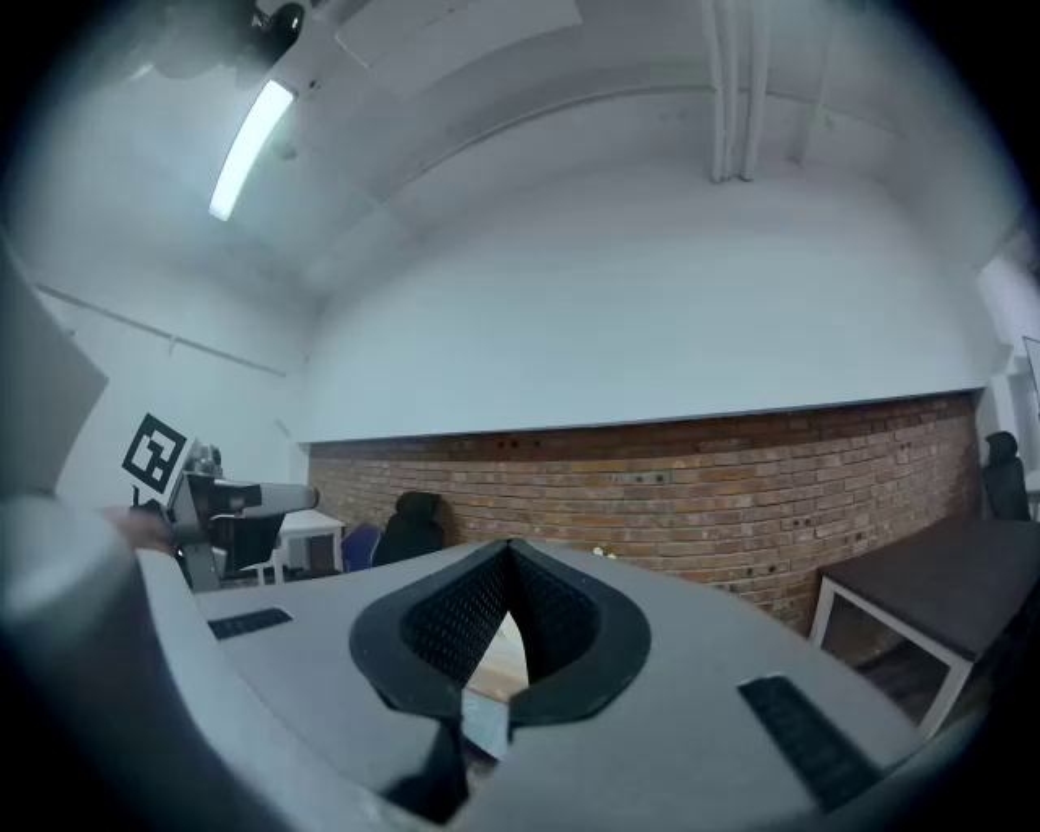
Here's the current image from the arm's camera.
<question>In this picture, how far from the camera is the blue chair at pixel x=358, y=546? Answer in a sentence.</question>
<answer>I'd estimate 141.3 cm.</answer>
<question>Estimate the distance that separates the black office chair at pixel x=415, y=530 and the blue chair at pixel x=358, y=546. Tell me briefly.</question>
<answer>Straight line: 68.0 cm.</answer>
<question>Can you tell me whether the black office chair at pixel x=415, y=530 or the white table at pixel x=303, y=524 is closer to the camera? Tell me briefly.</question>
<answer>The black office chair.</answer>
